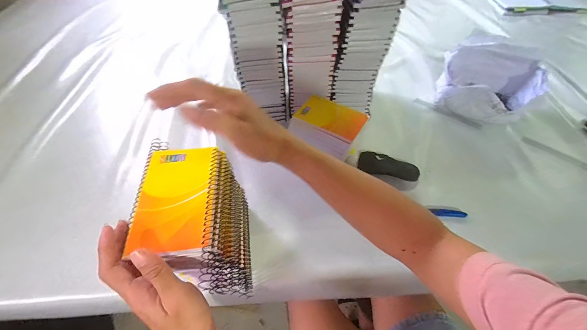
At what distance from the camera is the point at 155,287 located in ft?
0.736

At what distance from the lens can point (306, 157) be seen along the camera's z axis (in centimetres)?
26.8

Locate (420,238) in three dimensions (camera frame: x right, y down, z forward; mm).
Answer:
(135, 78, 274)

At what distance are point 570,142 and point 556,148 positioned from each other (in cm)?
3.6

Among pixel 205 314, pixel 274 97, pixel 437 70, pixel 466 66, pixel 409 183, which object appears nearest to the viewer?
pixel 205 314

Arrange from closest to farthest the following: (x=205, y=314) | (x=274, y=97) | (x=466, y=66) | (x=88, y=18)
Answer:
(x=205, y=314) < (x=274, y=97) < (x=466, y=66) < (x=88, y=18)

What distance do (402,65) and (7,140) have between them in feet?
3.473

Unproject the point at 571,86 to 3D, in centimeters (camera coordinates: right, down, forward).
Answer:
(70.9, -20.0, 65.6)

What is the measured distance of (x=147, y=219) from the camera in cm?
26.3

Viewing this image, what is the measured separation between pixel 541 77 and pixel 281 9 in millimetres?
538

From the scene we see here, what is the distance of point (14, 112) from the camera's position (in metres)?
0.677

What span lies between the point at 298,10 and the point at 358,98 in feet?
0.782

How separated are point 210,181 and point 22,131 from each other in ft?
2.301

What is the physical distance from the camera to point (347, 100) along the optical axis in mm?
595

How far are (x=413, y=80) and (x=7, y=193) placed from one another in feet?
3.441

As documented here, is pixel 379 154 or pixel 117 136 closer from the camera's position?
pixel 379 154

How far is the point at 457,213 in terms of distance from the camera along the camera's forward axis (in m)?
0.450

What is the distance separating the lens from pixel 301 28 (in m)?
0.431

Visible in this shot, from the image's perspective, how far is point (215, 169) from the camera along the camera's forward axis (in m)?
0.303

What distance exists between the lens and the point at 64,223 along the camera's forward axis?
2.022 ft

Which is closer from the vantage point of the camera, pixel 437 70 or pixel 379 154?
pixel 379 154

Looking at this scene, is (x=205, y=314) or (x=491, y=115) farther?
(x=491, y=115)

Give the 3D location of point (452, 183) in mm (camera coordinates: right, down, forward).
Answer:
(350, 40, 565)
